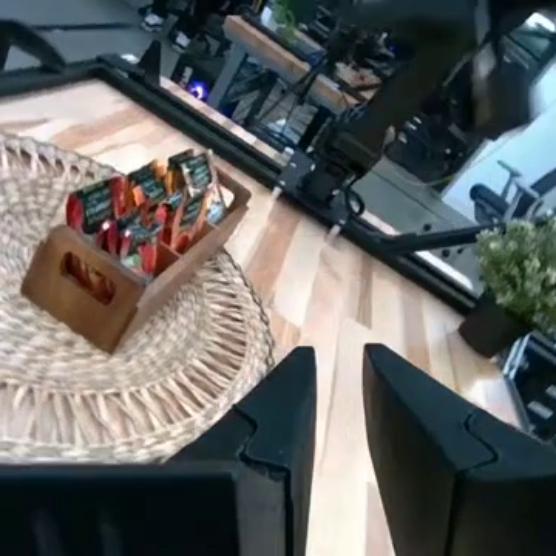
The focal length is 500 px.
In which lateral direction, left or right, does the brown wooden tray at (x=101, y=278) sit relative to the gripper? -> Left
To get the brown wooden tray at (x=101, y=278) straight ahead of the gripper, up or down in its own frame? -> Down
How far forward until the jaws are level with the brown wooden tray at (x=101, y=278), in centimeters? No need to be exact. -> About 21 centimeters
